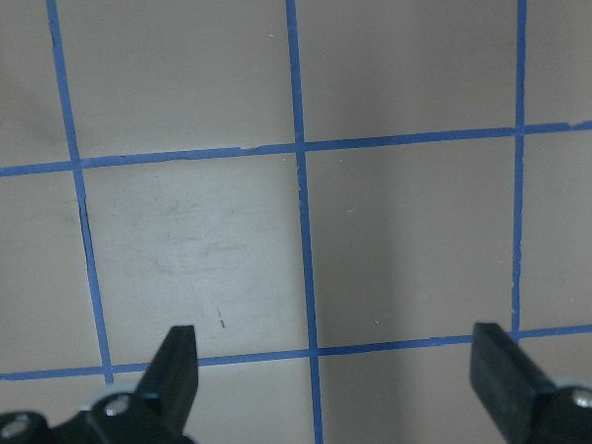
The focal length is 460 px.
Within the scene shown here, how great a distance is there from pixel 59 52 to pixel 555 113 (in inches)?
20.67

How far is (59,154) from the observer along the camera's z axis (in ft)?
1.598

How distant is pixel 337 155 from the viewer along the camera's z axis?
19.50 inches

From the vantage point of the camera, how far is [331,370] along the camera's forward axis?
0.545 m

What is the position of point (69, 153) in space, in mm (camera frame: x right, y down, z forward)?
(-240, -73, 487)

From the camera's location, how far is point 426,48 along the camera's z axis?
0.476 m

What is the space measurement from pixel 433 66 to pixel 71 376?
53.6 centimetres

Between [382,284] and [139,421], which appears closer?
[139,421]

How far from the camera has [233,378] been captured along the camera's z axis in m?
0.543

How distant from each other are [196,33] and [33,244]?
28.8 centimetres

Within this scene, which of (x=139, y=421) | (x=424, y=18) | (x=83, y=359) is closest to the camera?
(x=139, y=421)

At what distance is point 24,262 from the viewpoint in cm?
50.9

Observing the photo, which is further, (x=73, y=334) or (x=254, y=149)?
(x=73, y=334)

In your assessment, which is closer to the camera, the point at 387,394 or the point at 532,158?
the point at 532,158

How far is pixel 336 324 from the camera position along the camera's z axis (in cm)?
53.4

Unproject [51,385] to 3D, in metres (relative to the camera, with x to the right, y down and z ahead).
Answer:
(-0.286, 0.191, 0.538)

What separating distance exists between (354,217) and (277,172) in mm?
98

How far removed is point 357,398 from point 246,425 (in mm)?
138

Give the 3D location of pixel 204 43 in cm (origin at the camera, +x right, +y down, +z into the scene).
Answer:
(-9.4, -18.2, 46.9)

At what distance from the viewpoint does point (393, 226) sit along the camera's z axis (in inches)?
20.18

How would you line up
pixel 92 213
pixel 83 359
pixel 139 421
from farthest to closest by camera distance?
pixel 83 359 > pixel 92 213 > pixel 139 421

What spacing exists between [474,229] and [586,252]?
0.449 feet

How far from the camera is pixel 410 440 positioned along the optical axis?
566 millimetres
